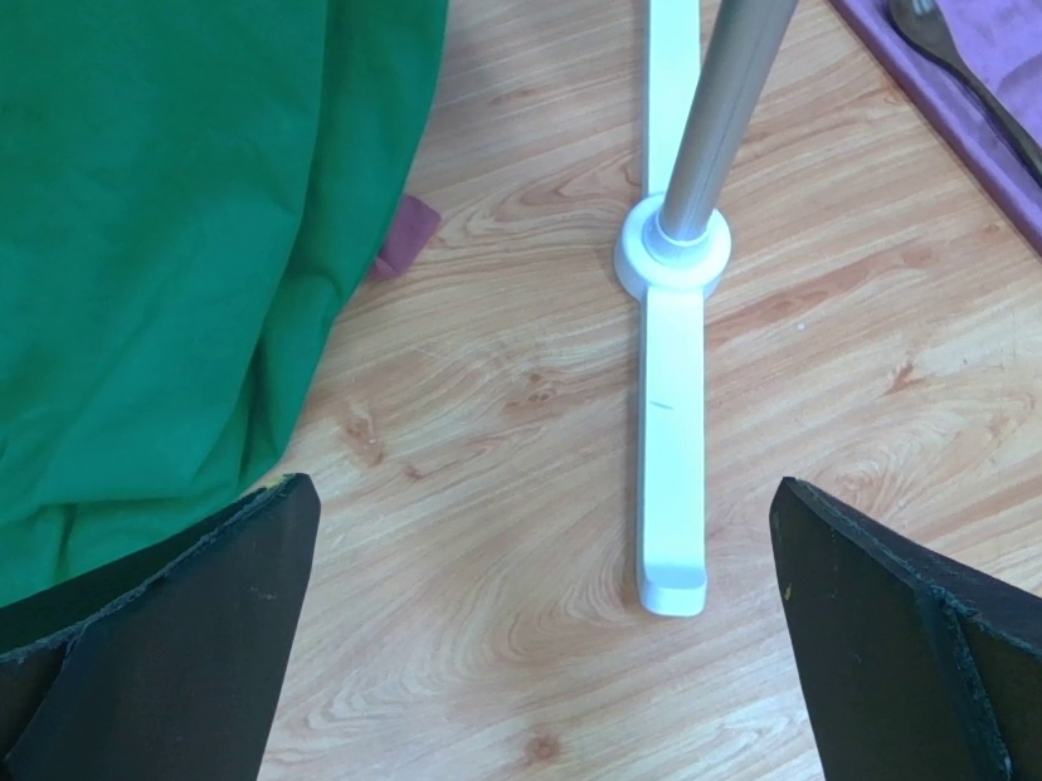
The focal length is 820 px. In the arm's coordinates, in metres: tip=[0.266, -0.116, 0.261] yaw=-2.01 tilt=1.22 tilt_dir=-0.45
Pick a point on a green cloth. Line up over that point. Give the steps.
Green cloth: at (74, 131)
Going straight down, the gripper lands at: (528, 613)
Error right in the picture ≈ -0.159 m
Error up in the picture ≈ 0.143 m
Picture right, in the arm's axes = (cos(yaw), sin(yaw)) = (cos(-2.01), sin(-2.01)) = (-0.425, -0.905)
Picture up, in the arm's axes = (-sin(yaw), cos(yaw)) = (0.905, -0.425)
Move = error right × picture right + error up × picture up = -0.159 × (-0.425, -0.905) + 0.143 × (0.905, -0.425) = (0.197, 0.083) m
Goal = tip + move = (0.266, -0.116) + (0.197, 0.083) = (0.463, -0.033) m
Length of the move = √(0.197² + 0.083²) = 0.214 m
Lined up before moving (within 0.02 m)? 0.214 ≥ 0.02, so no
